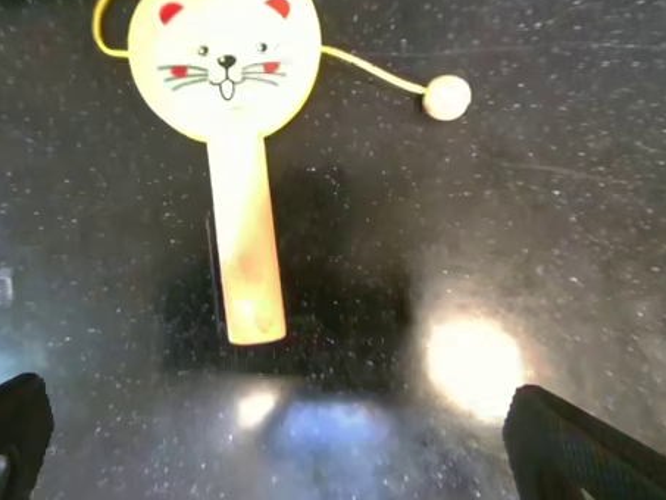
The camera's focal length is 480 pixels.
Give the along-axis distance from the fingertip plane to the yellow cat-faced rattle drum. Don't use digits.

six centimetres

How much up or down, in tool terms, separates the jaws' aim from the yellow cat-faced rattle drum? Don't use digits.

six centimetres up

